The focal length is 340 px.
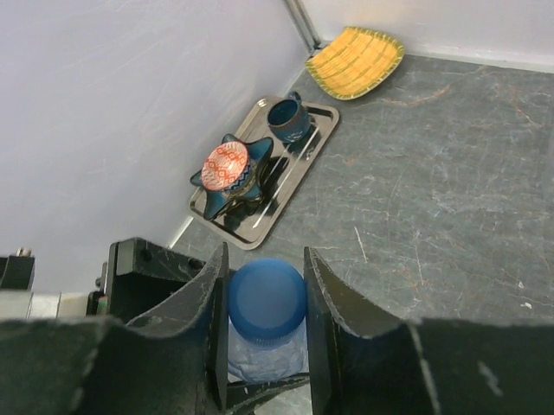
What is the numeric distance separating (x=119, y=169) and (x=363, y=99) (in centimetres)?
52.0

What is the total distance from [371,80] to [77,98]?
0.55 metres

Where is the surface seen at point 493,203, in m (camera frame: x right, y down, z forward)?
(0.315, -0.006, 0.483)

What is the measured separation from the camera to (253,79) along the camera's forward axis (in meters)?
0.82

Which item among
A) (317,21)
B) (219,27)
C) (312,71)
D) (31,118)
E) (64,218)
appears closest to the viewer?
(31,118)

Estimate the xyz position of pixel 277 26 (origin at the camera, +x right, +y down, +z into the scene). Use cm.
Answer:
(0.5, -43.4, 80.3)

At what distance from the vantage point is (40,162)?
592mm

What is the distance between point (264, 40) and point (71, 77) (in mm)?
429

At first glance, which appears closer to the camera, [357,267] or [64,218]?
[357,267]

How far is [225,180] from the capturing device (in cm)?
70.0

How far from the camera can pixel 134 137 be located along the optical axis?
685 millimetres

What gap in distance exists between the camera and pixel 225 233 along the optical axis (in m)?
0.70

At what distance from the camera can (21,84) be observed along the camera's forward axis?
20.91 inches

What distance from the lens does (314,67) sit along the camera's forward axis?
2.507 feet

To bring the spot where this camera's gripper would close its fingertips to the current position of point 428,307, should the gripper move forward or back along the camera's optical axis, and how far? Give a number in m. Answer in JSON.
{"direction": "forward", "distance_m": 0.317}

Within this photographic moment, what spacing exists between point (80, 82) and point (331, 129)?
466 mm

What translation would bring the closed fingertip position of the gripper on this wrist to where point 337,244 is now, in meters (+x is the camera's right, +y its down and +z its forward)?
(0.107, 0.041, 0.426)

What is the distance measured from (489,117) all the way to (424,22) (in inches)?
9.03

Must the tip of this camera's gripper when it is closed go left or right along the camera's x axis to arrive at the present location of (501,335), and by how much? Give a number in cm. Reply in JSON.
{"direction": "right", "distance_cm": 2.5}

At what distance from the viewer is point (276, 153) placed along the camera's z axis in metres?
0.74

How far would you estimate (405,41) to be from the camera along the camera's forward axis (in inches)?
27.30

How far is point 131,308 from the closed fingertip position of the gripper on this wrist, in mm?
89

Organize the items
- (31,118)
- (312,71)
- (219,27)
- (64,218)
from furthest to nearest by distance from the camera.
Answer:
(312,71) > (219,27) > (64,218) > (31,118)

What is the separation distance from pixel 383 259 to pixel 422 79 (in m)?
0.36

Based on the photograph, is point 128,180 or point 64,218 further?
point 128,180

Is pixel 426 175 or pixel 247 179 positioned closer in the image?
pixel 426 175

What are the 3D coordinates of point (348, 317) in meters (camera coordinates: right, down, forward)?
(0.016, 0.025, 0.076)
